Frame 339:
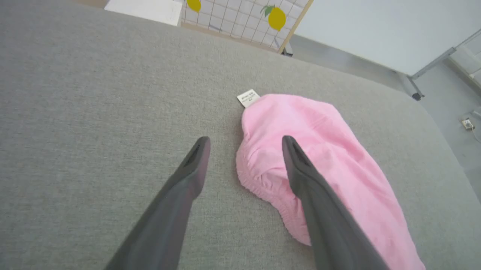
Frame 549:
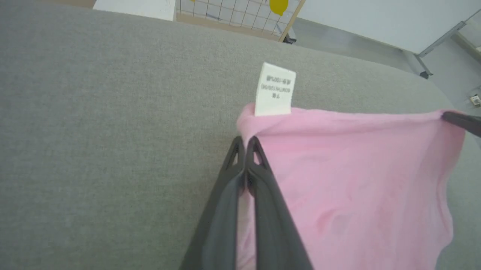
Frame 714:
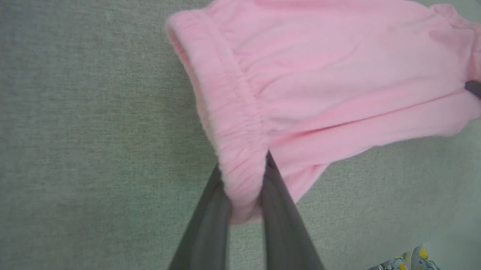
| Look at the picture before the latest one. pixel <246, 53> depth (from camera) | 0.260 m |
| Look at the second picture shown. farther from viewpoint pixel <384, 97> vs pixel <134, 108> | Pixel <384, 97> |
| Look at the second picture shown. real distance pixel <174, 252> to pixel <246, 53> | 0.242 m |
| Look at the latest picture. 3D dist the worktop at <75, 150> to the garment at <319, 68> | 0.181 m |
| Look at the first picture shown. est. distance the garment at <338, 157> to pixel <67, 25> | 0.360 m |
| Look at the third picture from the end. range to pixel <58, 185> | 0.138 m |
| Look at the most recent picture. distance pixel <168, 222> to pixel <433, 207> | 0.314 m |
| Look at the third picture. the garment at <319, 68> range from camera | 0.150 m |
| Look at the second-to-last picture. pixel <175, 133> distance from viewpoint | 0.171 m |
